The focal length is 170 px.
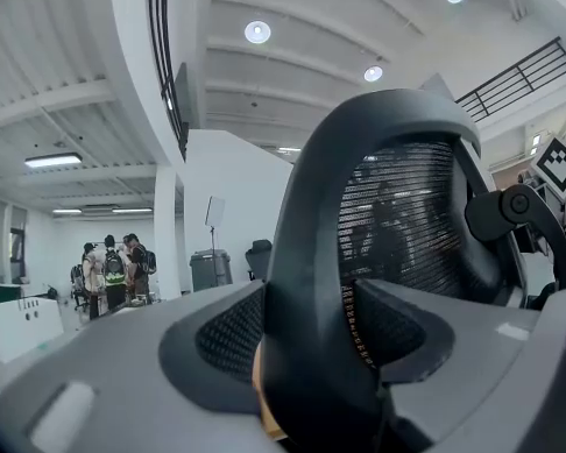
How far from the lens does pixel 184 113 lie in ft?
14.724

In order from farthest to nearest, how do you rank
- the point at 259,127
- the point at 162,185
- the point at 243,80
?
the point at 259,127 > the point at 243,80 > the point at 162,185

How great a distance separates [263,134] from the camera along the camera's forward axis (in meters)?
7.521

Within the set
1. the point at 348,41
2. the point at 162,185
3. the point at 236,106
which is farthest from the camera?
the point at 236,106

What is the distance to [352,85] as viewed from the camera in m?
4.848

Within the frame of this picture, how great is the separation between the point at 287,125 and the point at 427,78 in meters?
5.761

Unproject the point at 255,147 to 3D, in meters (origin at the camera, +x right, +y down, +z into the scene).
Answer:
(-0.661, -1.776, 3.766)

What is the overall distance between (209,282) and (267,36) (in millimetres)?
4425

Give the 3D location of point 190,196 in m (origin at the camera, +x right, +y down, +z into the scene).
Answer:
(-1.799, -0.537, 3.261)

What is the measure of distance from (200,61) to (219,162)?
9.025 ft

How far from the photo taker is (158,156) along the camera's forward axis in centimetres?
202.5

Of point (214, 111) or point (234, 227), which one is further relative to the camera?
point (214, 111)

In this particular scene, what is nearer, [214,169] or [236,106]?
[214,169]

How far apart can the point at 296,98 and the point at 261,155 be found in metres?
3.660

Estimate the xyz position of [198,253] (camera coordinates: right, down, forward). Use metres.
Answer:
(-1.222, 0.407, 2.526)

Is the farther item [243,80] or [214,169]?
[243,80]

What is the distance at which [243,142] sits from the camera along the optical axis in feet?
12.100

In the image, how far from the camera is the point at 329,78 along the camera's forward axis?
15.081 ft

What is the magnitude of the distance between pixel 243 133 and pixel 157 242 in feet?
21.854

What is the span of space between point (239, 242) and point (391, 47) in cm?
689.1

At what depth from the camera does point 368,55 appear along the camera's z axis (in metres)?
3.479

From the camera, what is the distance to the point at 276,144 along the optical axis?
833.2 centimetres

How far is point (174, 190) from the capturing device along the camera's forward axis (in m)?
2.465
